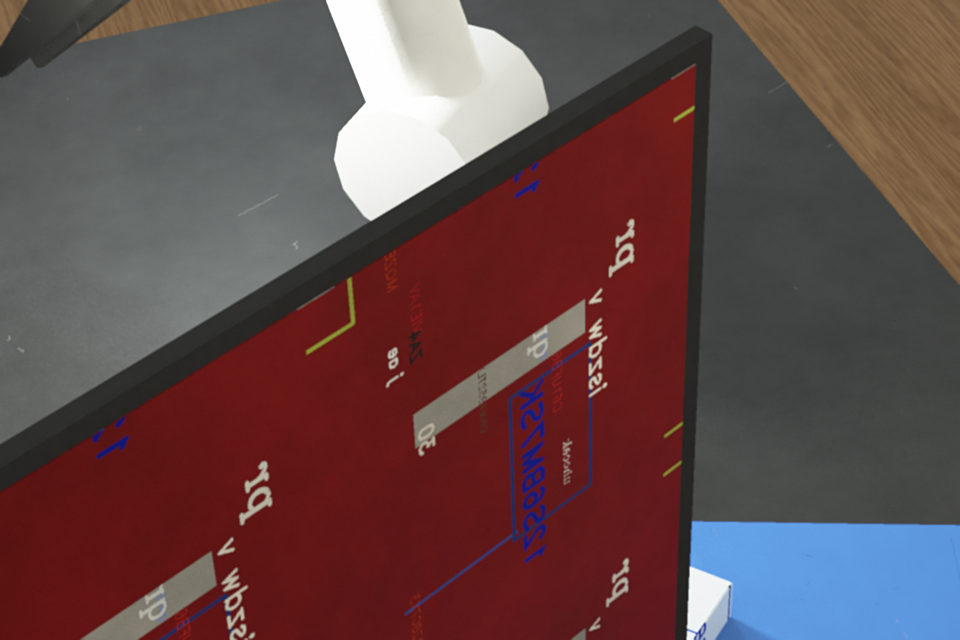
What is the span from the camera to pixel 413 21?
120.8cm

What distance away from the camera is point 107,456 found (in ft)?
2.086

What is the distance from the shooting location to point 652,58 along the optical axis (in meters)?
0.753

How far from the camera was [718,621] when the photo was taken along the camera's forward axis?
1.158 m

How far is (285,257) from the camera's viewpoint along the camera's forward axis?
1429 mm

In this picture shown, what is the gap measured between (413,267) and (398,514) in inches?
3.96

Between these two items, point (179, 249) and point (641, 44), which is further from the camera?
point (641, 44)

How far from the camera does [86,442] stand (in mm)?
627

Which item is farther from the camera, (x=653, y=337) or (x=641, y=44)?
(x=641, y=44)

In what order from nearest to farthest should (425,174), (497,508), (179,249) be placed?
(497,508) < (425,174) < (179,249)

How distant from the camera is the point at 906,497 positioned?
4.073 ft

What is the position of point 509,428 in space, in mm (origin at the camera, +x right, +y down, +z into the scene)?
(10, 38, 783)

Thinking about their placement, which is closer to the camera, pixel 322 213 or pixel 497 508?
pixel 497 508

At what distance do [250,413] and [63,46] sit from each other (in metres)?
0.778

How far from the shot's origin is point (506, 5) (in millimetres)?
1658

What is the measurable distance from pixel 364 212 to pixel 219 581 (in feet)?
1.951

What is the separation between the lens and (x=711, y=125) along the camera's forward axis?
5.015 feet

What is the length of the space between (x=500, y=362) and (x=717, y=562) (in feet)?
1.566

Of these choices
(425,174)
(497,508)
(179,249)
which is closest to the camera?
(497,508)

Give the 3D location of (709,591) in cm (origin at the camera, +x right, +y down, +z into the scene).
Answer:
(12.0, 14.2, 115.4)

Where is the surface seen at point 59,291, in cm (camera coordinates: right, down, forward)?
(-26.8, -1.8, 140.9)

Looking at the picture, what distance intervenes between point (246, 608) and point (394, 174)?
0.560 meters

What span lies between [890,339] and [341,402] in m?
0.706
